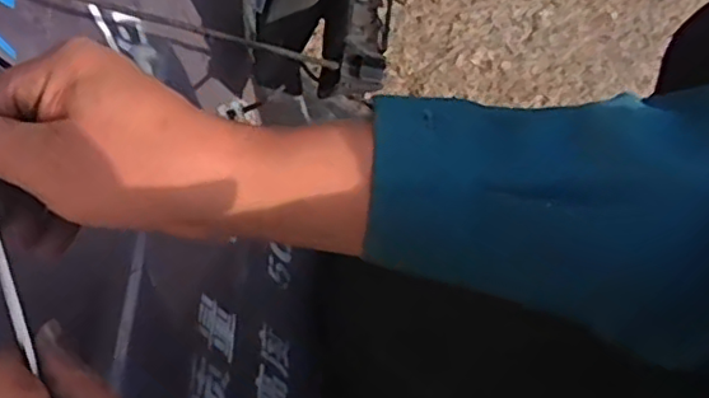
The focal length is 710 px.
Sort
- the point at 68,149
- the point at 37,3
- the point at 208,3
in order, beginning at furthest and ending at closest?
1. the point at 208,3
2. the point at 37,3
3. the point at 68,149

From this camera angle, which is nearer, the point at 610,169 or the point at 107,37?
the point at 610,169

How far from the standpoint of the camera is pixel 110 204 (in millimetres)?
294

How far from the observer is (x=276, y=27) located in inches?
26.54

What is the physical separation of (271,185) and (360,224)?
0.050m

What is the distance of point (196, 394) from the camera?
51.7 centimetres

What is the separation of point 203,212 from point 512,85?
2.520 ft

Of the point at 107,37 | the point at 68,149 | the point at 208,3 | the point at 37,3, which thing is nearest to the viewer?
the point at 68,149

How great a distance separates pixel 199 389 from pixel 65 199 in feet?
0.879

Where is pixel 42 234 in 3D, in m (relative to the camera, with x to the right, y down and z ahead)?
(-0.150, 0.017, 0.331)

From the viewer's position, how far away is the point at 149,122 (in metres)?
0.295

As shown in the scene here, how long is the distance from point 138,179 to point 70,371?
93 millimetres

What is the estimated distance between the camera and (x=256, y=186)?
0.304 meters

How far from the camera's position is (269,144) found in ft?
1.015

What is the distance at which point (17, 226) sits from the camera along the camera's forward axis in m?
0.323

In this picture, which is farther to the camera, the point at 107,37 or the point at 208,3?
the point at 208,3

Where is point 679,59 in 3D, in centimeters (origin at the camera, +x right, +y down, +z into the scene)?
(24.4, -10.8, 56.6)

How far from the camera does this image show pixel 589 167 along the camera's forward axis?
0.309 metres

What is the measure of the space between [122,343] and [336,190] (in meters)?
0.242

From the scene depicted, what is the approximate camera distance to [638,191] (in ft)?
0.994

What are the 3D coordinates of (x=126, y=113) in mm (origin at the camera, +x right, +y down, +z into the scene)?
(-97, -36, 293)

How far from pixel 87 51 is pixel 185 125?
58 millimetres
